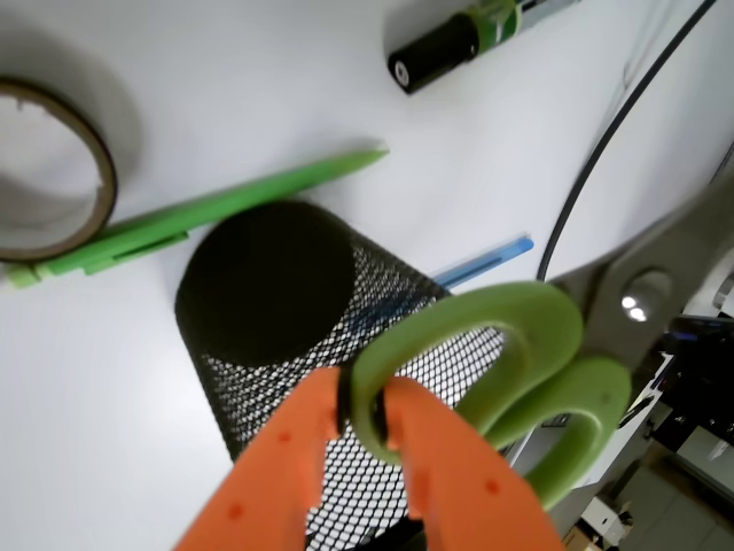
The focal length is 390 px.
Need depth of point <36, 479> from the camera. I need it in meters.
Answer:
0.156 m
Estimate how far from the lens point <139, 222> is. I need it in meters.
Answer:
0.137 m
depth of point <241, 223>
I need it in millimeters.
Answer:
156 mm
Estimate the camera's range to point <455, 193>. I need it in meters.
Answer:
0.220 m
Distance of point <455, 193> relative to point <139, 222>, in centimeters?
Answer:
15.4 cm
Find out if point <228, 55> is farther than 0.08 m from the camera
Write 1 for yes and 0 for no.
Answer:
1
